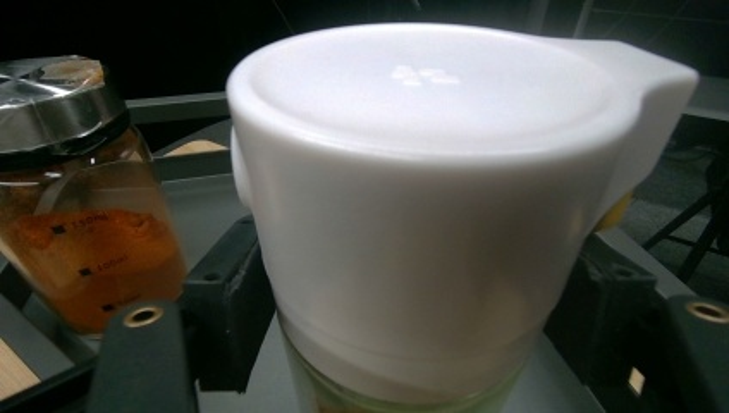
The range from the camera to the point at <105, 291> is 15.1 centimeters.
Depth-wise, of the point at <64, 334> and the point at <97, 116>, the nearer is the point at <97, 116>.
Going straight from the point at <196, 195> to the point at <62, 73> covers 14.4 centimeters.
The distance between the lens and the point at <679, 167> is 163.4 centimeters.
